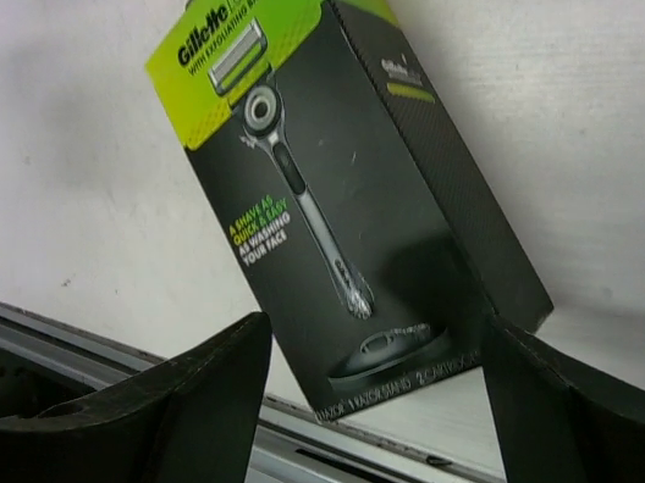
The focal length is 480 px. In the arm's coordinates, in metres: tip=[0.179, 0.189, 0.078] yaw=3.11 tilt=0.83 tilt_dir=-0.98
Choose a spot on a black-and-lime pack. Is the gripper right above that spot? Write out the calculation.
Black-and-lime pack: at (371, 239)
Spot straight below the gripper: (399, 300)
Gap right in the picture ≈ -0.013 m
Gap up in the picture ≈ 0.020 m
Picture right, in the arm's axes = (cos(yaw), sin(yaw)) = (cos(3.11), sin(3.11)) = (-1.000, 0.032)
Picture up, in the arm's axes = (-sin(yaw), cos(yaw)) = (-0.032, -1.000)
Move = gap right × picture right + gap up × picture up = -0.013 × (-1.000, 0.032) + 0.020 × (-0.032, -1.000) = (0.012, -0.020) m
New position = tip + move = (0.179, 0.189) + (0.012, -0.020) = (0.191, 0.169) m
Length of the move = √(0.012² + (-0.020)²) = 0.023 m
Lined up (within 0.02 m)? 0.023 ≥ 0.02, so no
